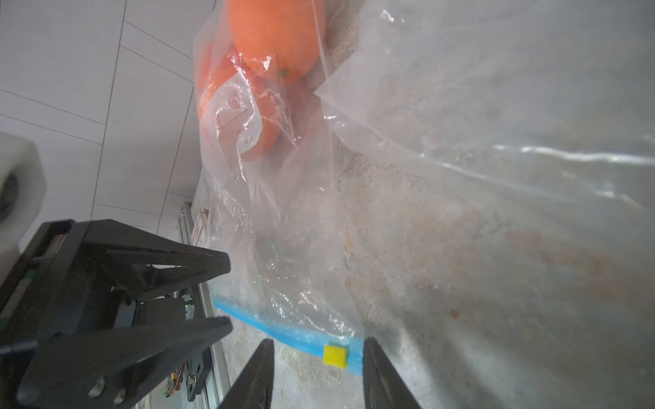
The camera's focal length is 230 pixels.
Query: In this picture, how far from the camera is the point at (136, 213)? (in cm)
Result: 53.5cm.
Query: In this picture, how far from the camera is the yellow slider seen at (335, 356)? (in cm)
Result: 13.6cm.
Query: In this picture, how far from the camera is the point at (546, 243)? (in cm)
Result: 8.3cm.
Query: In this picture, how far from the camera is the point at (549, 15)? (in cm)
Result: 9.2cm.
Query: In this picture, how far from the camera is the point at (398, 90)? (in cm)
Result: 14.1cm.
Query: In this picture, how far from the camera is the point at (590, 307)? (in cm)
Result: 7.3cm.
